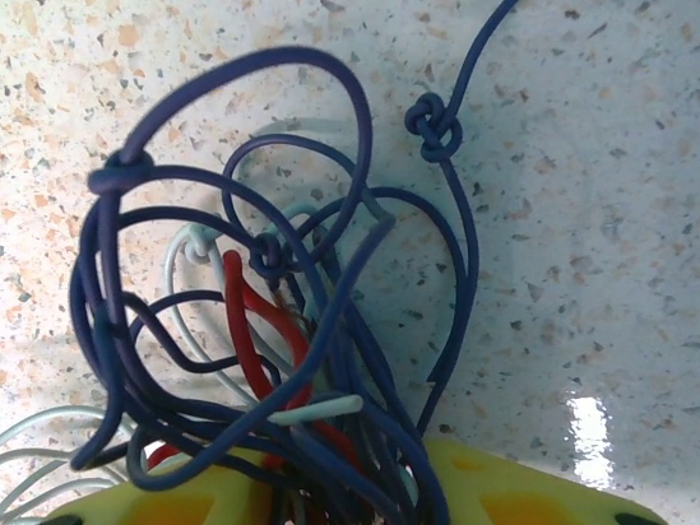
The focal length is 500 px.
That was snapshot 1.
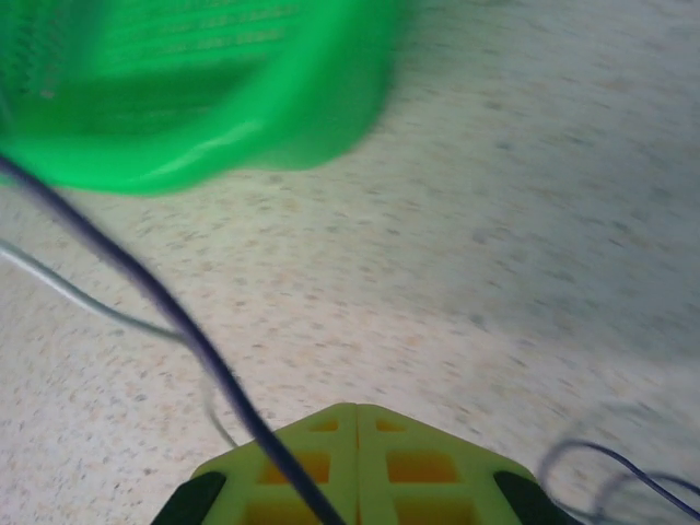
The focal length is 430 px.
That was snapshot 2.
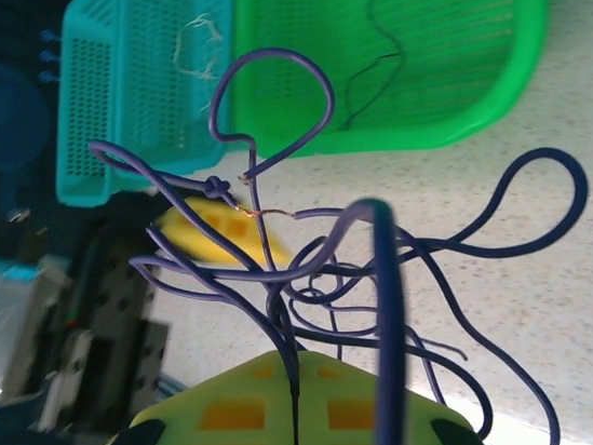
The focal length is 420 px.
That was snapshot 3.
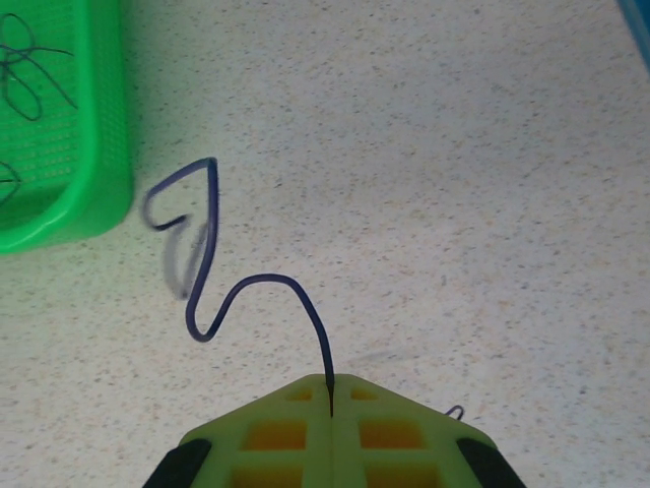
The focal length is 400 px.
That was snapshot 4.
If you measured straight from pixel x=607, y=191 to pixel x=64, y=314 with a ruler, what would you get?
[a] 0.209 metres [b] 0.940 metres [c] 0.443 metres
c
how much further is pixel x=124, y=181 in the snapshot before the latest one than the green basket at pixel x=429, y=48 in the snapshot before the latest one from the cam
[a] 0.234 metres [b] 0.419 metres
a
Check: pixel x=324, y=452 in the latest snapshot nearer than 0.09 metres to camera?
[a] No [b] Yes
b
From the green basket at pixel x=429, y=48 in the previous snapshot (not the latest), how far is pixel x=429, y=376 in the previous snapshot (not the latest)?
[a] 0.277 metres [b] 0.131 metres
a
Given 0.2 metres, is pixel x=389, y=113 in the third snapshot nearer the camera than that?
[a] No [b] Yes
a
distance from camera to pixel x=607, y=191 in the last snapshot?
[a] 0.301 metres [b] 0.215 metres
a
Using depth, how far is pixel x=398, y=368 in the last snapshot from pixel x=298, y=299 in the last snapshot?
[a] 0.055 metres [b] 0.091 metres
b
